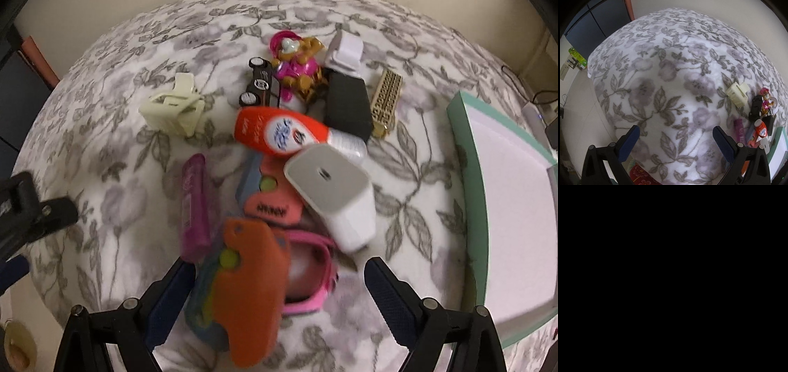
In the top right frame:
Looking through the camera, the flowery blanket at pixel (659, 71) is about 7.7 inches away.
Looking through the camera, the point at (690, 43) is about 8.8 inches away.
Looking through the camera, the point at (672, 69) is about 7.7 inches away.
Looking through the camera, the cream clip at pixel (737, 94) is about 5.8 inches away.
Looking through the camera, the point at (720, 73) is about 7.6 inches away.
Looking through the camera, the point at (634, 48) is about 9.0 inches away.
